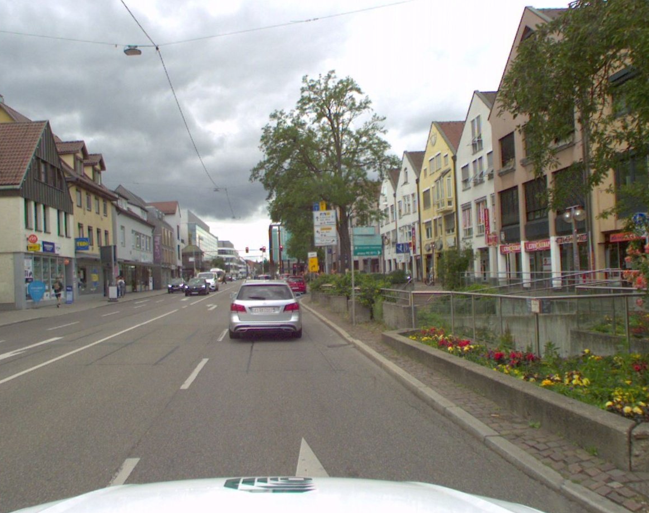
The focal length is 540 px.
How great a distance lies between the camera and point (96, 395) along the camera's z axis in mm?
6757

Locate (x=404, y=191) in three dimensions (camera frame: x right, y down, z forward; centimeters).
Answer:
(910, -768, 6732)

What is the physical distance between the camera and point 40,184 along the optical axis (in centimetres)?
3147

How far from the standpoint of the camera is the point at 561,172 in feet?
21.1

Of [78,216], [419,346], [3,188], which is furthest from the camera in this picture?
[78,216]

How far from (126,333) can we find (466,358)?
33.4 feet

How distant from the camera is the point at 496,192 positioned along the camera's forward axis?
37.4 metres

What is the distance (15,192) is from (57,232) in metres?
5.78

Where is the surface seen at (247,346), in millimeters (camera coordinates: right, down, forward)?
(-1798, 1999, 11937)

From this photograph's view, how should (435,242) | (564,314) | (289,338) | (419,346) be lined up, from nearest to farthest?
(419,346)
(289,338)
(564,314)
(435,242)

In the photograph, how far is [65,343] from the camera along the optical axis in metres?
12.6

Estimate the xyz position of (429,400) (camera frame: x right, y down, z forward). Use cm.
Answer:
(118, 168, 655)

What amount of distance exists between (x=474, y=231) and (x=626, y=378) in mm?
42556

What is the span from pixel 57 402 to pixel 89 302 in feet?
108

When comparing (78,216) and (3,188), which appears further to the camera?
(78,216)

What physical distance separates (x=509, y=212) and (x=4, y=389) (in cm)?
3357

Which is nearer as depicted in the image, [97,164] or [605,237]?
[605,237]

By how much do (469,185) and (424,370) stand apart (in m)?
42.7

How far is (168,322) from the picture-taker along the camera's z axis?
18.1 metres

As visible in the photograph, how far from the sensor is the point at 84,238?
37.3 meters

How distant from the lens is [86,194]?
40.6 meters

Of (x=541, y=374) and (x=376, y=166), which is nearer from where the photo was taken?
(x=541, y=374)

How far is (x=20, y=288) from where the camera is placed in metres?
28.1
